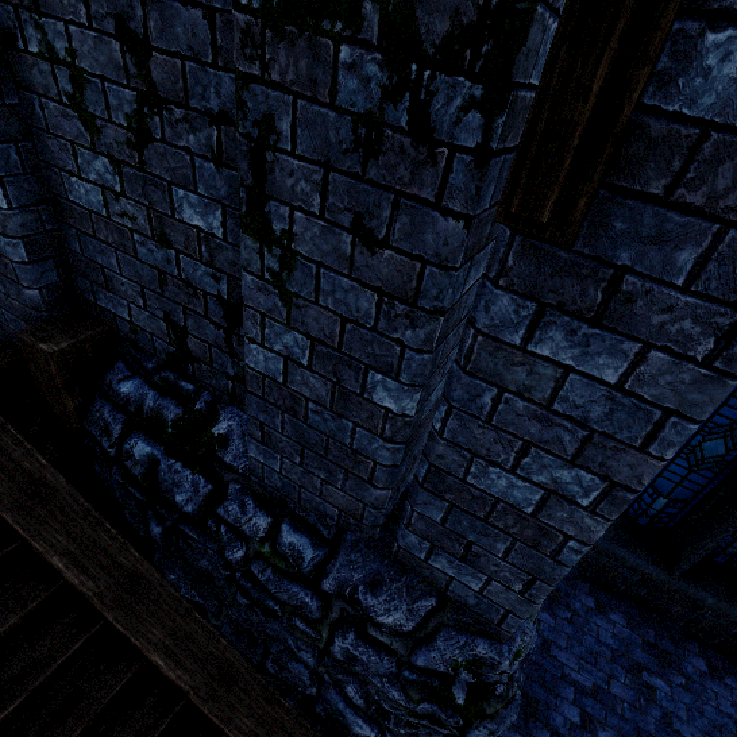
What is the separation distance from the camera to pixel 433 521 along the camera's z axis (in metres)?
2.19

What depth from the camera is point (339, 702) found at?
3.09m

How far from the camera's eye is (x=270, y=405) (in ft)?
7.94

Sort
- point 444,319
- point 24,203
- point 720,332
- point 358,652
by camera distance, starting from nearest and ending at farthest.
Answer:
point 720,332
point 444,319
point 358,652
point 24,203

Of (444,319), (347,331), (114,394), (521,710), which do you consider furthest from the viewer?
(521,710)

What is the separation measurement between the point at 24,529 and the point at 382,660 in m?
2.43

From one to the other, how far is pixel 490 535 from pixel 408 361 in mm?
968

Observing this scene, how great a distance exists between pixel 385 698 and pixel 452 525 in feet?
5.16

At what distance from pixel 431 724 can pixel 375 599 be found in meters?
1.05

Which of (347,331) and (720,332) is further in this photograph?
(347,331)

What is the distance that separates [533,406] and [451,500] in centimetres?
71

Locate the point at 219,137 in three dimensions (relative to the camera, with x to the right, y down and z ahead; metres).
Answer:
(-0.69, -1.08, 2.09)

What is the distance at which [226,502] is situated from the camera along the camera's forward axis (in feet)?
9.75

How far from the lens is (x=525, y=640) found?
2562mm

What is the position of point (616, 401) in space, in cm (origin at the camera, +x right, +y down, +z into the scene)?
(84, 11, 141)

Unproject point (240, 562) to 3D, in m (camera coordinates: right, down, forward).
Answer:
(-0.88, 1.36, 3.04)

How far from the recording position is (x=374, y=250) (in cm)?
162

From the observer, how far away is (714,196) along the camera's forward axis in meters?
1.04

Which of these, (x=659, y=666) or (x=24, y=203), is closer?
(x=24, y=203)

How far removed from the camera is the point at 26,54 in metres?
2.49

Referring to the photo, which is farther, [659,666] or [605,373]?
[659,666]

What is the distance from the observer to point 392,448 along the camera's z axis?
6.89 ft

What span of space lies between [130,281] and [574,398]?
2.89 m
